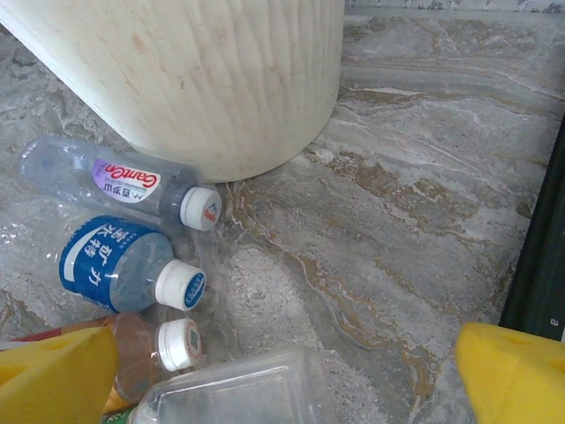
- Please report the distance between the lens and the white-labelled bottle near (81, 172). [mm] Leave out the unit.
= 273
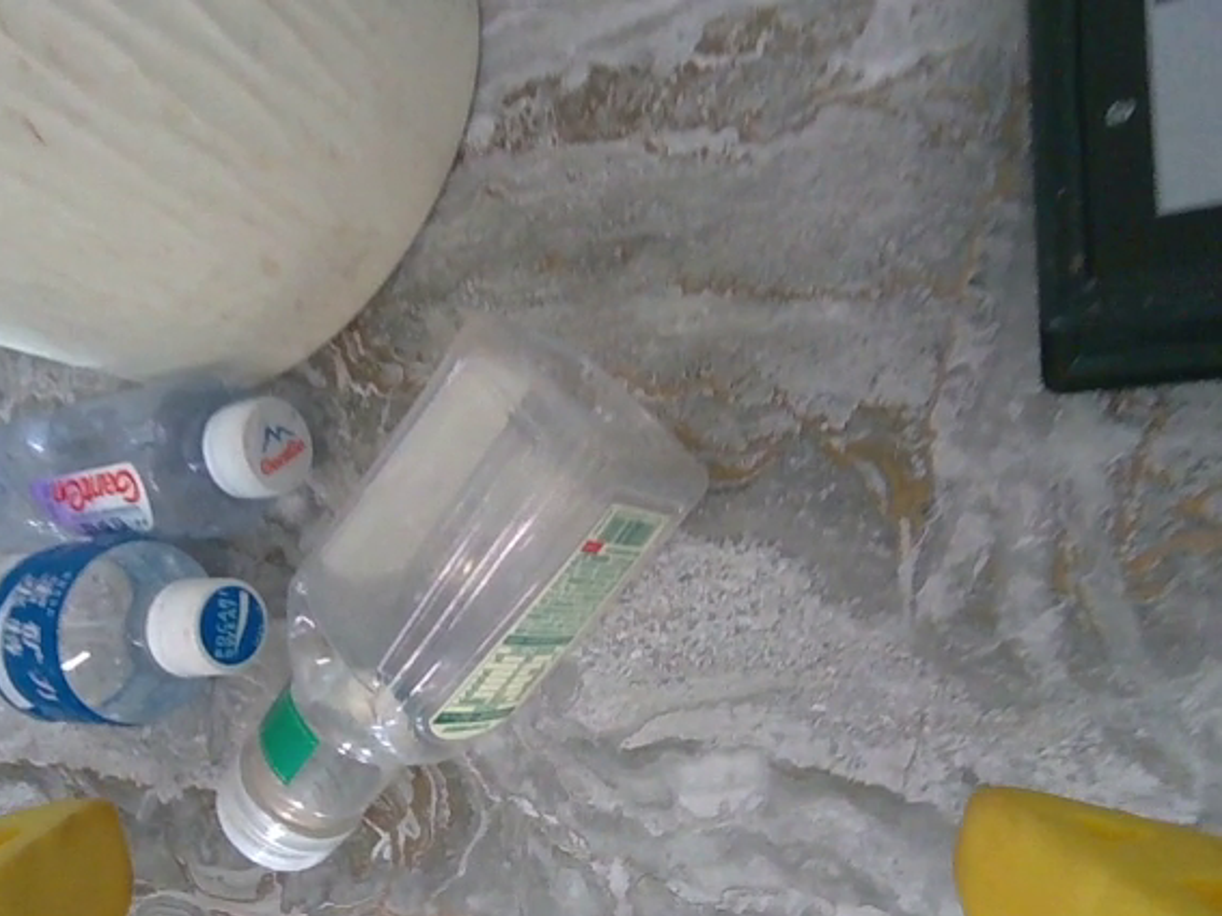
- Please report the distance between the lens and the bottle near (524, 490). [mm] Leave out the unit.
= 178
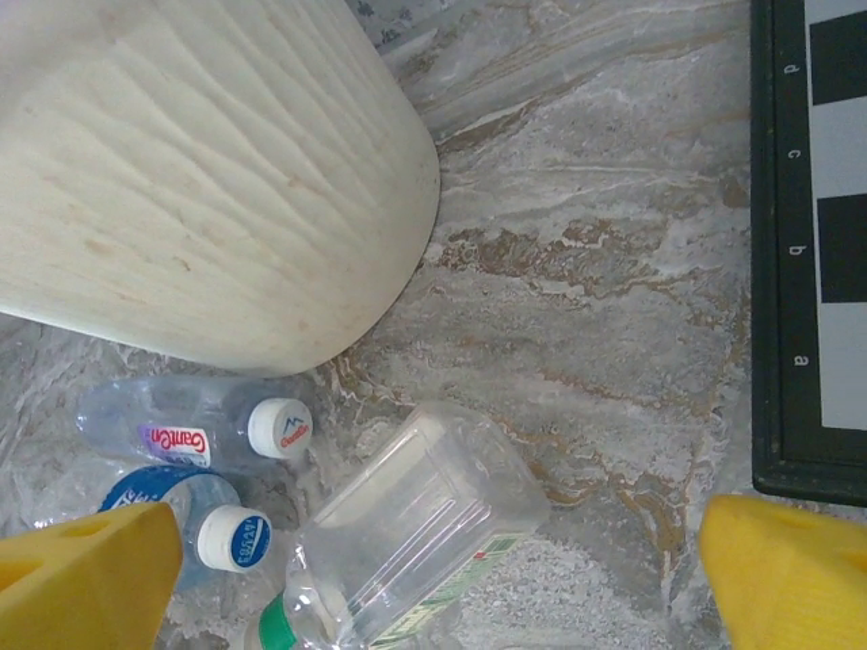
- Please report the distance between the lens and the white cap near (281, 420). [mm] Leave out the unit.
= 277
